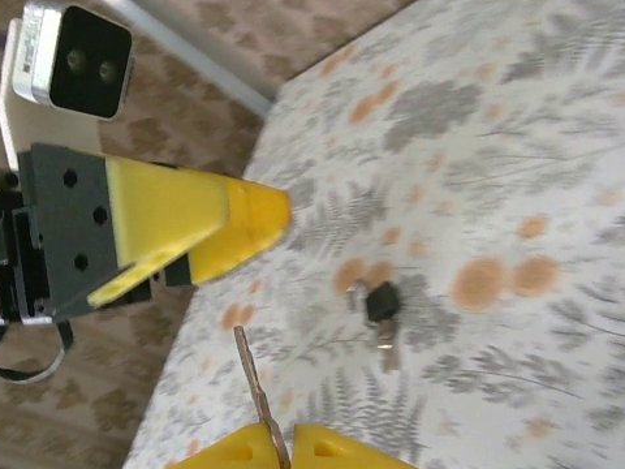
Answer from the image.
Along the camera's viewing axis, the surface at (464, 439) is 0.321 m out.
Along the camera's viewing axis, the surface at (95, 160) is 0.160 m out.
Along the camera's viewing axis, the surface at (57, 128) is 0.219 m out.
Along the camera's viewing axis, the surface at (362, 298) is 0.443 m out.
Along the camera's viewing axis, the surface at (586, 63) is 0.396 m out.
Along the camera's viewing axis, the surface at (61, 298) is 0.166 m out.
